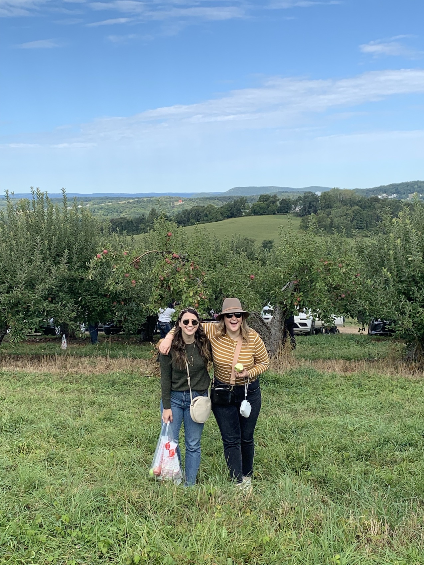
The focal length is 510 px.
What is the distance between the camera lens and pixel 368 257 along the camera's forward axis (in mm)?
14023

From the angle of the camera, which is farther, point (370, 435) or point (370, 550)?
point (370, 435)

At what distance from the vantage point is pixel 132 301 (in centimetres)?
1998

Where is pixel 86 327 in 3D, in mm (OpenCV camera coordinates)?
(-5104, 1848, 20609)

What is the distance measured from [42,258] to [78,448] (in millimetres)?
9105

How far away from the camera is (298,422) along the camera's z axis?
23.6 ft

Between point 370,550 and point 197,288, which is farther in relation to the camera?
point 197,288

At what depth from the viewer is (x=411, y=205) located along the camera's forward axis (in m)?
14.3

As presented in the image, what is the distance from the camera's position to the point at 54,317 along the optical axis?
567 inches

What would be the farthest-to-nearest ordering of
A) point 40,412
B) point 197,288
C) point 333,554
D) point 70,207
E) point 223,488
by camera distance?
point 70,207, point 197,288, point 40,412, point 223,488, point 333,554

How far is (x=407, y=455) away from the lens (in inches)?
230

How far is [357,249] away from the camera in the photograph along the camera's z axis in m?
14.4

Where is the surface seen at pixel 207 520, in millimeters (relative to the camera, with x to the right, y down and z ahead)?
(-40, 1922, 4078)

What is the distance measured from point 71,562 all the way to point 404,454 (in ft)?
12.8

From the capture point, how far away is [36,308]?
1365cm

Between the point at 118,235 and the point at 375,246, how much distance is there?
37.0 ft

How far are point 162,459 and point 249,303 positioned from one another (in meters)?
7.80

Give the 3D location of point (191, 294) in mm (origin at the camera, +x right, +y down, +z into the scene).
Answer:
(-412, 232, 9961)

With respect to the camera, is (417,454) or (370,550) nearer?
(370,550)

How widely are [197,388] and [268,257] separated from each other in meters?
18.7

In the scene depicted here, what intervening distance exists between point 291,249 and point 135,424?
771 centimetres

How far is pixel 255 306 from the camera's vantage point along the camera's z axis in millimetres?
12898

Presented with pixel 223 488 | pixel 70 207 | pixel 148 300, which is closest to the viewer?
pixel 223 488
